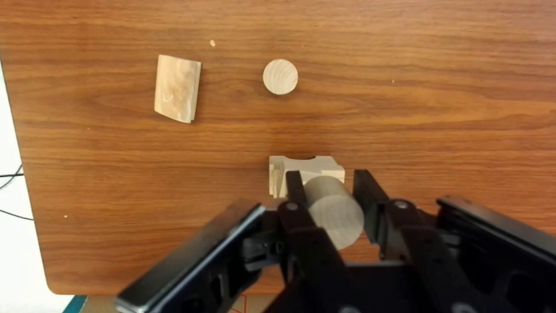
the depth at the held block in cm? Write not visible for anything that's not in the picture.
15.2
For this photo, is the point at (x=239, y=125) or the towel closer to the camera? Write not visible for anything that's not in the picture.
not visible
